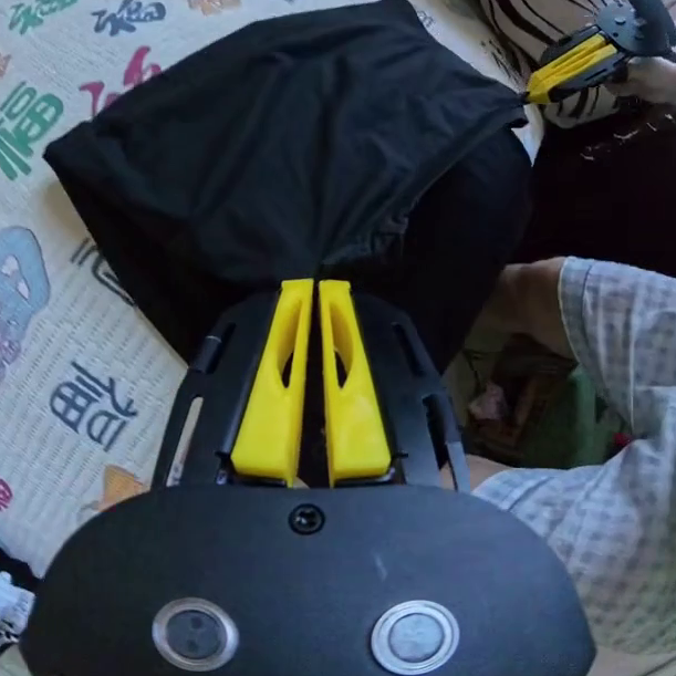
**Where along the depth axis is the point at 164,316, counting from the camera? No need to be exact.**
19 cm

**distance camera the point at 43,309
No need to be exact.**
16 cm

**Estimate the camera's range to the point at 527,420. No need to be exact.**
73 cm

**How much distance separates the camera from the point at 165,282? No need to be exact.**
19 cm

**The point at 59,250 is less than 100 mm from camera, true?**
no

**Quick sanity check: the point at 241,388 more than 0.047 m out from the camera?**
yes

